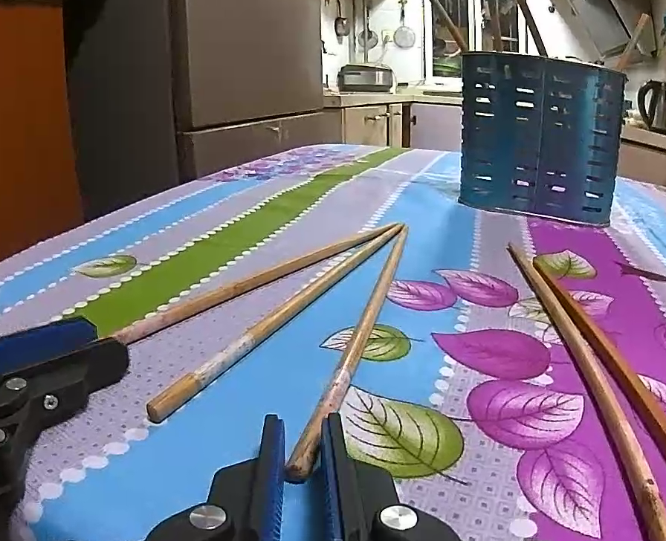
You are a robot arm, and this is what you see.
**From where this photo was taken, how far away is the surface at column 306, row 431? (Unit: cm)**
roughly 13.0cm

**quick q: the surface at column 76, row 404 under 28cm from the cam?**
yes

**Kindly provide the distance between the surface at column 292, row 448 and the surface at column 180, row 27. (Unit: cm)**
roughly 81.5cm

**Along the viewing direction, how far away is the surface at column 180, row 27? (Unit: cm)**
roughly 71.7cm

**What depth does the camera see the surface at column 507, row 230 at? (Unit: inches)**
roughly 13.0in

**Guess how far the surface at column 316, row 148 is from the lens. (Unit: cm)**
roughly 77.1cm

